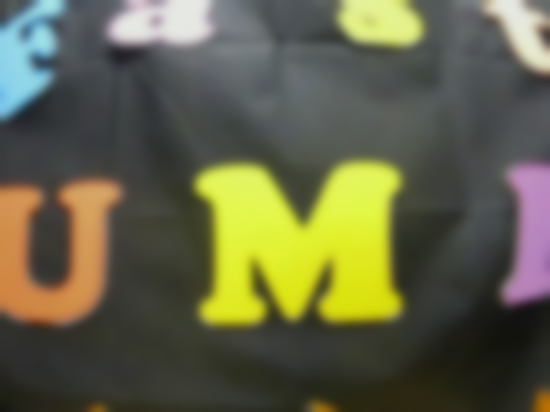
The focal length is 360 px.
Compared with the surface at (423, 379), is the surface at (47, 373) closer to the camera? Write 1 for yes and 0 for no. 1
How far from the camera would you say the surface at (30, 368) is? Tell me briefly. Looks like 17.0 inches.
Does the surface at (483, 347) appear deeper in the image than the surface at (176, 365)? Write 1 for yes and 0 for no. 1
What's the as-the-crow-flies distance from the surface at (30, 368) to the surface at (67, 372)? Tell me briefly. About 2.9 inches, straight-line.
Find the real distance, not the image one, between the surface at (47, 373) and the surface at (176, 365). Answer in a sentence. That's roughly 9.1 inches.
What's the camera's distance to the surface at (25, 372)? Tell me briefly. Looks like 16.8 inches.
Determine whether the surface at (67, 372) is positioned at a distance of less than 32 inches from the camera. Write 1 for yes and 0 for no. 1
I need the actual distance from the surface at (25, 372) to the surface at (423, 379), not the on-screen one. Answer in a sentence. It's about 27.8 inches.
